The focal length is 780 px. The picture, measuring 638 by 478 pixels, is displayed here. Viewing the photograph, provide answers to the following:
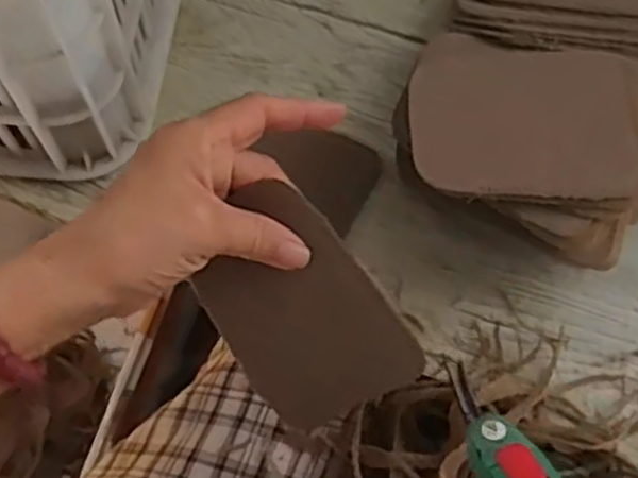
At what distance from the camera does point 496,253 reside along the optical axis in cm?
47.6

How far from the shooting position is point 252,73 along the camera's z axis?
52.8cm

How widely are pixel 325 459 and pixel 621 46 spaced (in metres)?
0.296

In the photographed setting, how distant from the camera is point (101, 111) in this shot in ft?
1.442

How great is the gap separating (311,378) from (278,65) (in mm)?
244

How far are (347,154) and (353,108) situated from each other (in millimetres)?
36

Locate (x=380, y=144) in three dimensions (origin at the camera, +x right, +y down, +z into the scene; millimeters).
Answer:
(40, -61, 505)

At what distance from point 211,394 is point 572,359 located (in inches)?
8.31

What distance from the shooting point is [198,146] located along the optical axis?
0.336 metres

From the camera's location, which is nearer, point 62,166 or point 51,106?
point 51,106

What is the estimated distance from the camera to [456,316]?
0.458 m

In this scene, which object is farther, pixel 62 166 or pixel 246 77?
pixel 246 77

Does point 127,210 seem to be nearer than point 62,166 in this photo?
Yes

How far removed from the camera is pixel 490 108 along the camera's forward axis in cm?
41.4

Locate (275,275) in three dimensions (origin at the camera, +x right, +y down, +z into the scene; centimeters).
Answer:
(-2.0, 1.7, 36.4)

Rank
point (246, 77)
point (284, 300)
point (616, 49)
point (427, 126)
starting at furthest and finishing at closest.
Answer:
point (246, 77), point (616, 49), point (427, 126), point (284, 300)

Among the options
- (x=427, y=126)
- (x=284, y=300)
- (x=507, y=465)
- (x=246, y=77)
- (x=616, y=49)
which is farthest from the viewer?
(x=246, y=77)

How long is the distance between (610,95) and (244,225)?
0.699 ft

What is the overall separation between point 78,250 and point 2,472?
609 millimetres

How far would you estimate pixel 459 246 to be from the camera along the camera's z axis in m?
0.476

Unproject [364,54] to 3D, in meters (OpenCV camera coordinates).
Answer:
(0.031, -0.127, 0.535)

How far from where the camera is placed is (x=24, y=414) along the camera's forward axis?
0.826m

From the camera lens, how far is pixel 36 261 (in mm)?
317
